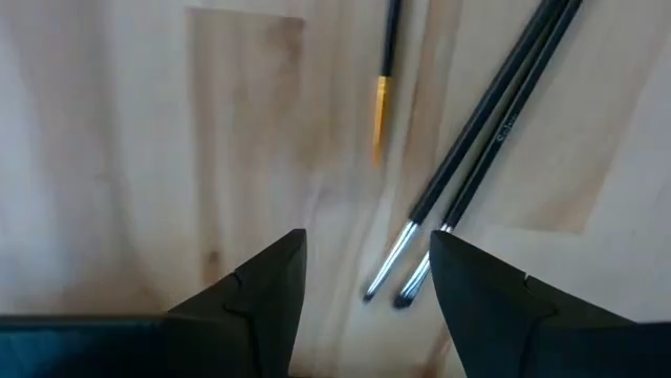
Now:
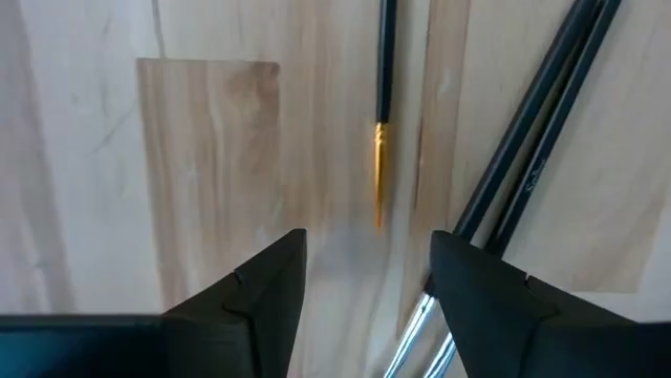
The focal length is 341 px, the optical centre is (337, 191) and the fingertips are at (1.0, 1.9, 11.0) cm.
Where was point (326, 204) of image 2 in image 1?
[335, 141]
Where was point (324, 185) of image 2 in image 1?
[335, 126]
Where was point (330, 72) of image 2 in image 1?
[347, 31]
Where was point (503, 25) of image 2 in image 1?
[492, 3]
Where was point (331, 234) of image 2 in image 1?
[338, 167]
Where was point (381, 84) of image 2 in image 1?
[386, 45]
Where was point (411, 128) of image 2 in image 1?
[409, 82]
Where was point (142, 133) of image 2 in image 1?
[188, 75]
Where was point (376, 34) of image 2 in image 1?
[387, 1]
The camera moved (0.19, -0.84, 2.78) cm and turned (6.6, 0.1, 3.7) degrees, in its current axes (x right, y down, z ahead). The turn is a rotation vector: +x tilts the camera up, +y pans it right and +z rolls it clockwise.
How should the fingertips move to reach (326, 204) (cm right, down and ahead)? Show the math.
Same point in image 1: (335, 141)
Lens distortion: small
Without the rotation = (335, 141) rotated by (-6.6, -0.1, -3.7) degrees = (332, 181)
Disparity in y = 181 - 204 = -23 px
Pixels from centre = 181 - 191 = -10 px
Depth = (focal length · move down - pixels from centre · move ahead) / disparity = (341 · (-0.84) - (-10) · 2.78) / (-23) = (-286.44 - (-27.8)) / (-23) = -258.64 / (-23) = 11.2 cm
Right of the camera = (x - centre x) · depth / focal length = (326 - 337) · 11.2 / 341 = -0.4 cm
Down from the camera = (y - centre y) · depth / focal length = (204 - 191) · 11.2 / 341 = 0.4 cm
Offset = (right, down, depth) - fingertips = (-0.4, 0.4, 11.2) - (1.0, 1.9, 11.0) = (-1.4, -1.5, 0.2) cm
If I closed now, would that point be between the fingertips? maybe
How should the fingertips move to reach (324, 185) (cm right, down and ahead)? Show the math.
Same point in image 1: (335, 126)
Lens distortion: small
Without the rotation = (335, 126) rotated by (-6.6, -0.1, -3.7) degrees = (332, 166)
Disparity in y = 166 - 185 = -19 px
Pixels from centre = 166 - 191 = -25 px
Depth = (focal length · move down - pixels from centre · move ahead) / disparity = (341 · (-0.84) - (-25) · 2.78) / (-19) = (-286.44 - (-69.5)) / (-19) = -216.94 / (-19) = 11.4 cm
Right of the camera = (x - centre x) · depth / focal length = (324 - 337) · 11.4 / 341 = -0.4 cm
Down from the camera = (y - centre y) · depth / focal length = (185 - 191) · 11.4 / 341 = -0.2 cm
Offset = (right, down, depth) - fingertips = (-0.4, -0.2, 11.4) - (1.0, 1.9, 11.0) = (-1.4, -2.1, 0.4) cm
If I closed now, would that point be between the fingertips? no
